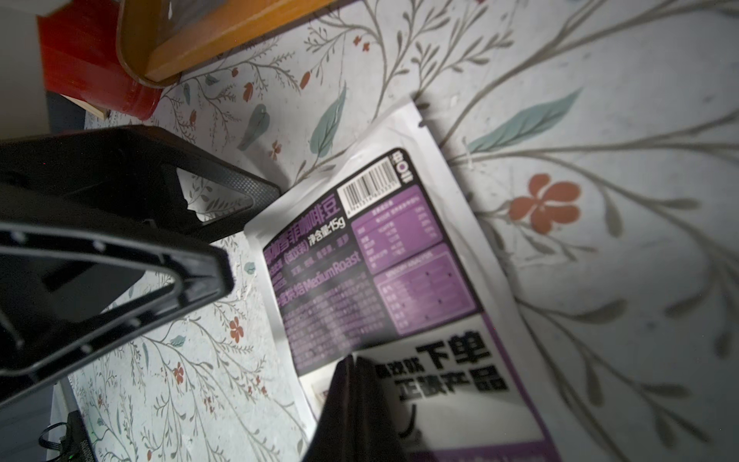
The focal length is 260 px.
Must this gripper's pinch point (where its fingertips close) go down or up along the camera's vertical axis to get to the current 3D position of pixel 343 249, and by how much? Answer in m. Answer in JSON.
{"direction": "up", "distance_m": 0.042}

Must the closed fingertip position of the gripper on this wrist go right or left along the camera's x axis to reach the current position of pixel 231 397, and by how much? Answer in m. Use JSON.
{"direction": "left", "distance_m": 0.075}

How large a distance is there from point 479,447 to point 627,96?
0.10 m

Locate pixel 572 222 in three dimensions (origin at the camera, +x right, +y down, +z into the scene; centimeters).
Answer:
(5.7, -0.1, 6.8)

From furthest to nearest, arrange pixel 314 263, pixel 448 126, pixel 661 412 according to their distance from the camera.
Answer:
pixel 314 263 → pixel 448 126 → pixel 661 412

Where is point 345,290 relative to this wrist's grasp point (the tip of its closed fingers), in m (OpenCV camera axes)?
(-0.006, -0.028, 0.005)

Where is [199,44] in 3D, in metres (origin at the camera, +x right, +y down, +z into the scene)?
(-0.092, -0.099, 0.150)

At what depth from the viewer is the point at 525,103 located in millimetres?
76

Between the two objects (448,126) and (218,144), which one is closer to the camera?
(448,126)

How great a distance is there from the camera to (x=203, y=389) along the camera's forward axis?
17.2cm

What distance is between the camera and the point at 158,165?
12.4cm

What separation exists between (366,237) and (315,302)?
36 mm

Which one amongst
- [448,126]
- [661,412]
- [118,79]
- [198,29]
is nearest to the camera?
[661,412]

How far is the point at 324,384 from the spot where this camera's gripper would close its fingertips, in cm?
2.2

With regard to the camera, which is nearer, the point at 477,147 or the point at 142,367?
the point at 477,147

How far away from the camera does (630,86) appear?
6.3cm

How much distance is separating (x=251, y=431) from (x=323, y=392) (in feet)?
0.22

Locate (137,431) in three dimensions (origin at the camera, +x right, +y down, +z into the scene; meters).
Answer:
(-0.199, 0.174, 0.234)

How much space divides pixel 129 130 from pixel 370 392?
14.4 cm

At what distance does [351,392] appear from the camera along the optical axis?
77 mm

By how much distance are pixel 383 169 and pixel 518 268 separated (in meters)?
0.05

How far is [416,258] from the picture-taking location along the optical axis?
0.09 meters

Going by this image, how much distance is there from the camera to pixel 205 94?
0.20 meters

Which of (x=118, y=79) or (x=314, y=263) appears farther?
(x=118, y=79)

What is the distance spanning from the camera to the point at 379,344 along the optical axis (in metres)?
0.09

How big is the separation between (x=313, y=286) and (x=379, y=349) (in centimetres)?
3.6

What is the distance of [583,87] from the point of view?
6.9cm
